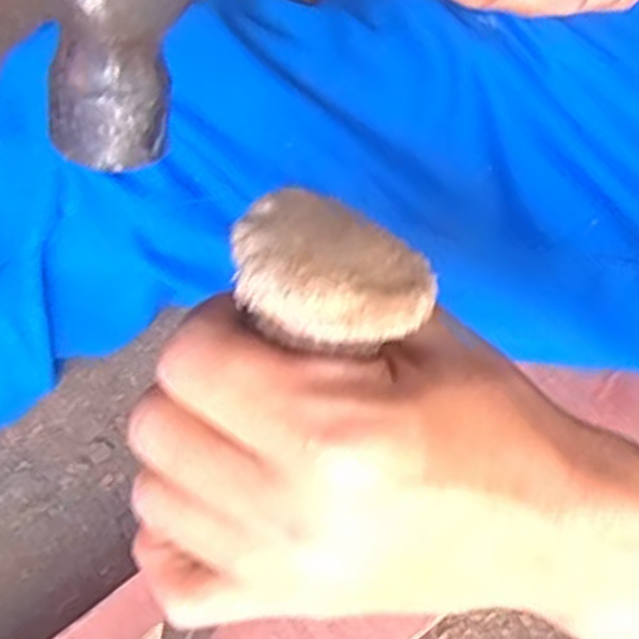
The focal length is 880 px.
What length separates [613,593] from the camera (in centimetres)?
22.3

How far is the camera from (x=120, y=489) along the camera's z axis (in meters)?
0.468

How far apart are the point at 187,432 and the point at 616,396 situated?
264mm

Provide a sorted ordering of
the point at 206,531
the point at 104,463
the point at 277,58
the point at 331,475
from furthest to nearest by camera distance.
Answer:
the point at 104,463
the point at 277,58
the point at 206,531
the point at 331,475

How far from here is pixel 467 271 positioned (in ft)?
1.260

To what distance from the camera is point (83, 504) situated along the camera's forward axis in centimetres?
46.6

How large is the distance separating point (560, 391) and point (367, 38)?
0.610 feet

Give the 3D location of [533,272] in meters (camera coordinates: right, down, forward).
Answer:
(0.093, -0.021, 0.382)

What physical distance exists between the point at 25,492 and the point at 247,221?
0.327m

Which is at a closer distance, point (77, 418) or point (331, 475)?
point (331, 475)

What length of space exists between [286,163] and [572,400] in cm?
17.4

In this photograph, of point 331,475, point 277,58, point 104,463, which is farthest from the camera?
point 104,463

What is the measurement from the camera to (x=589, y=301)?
1.267ft

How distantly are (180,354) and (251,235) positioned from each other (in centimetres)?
3.3

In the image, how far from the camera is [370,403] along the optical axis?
19.5 centimetres

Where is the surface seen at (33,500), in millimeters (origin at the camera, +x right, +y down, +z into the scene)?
(-150, 94, 469)

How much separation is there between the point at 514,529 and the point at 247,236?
0.311ft

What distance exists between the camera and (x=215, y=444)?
0.204 meters

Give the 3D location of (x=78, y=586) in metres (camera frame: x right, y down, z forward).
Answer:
(-0.120, 0.132, 0.449)

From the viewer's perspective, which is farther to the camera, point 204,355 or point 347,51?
point 347,51

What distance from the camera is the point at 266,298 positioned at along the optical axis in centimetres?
18.7

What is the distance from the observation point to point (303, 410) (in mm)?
192

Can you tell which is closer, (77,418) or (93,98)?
(93,98)
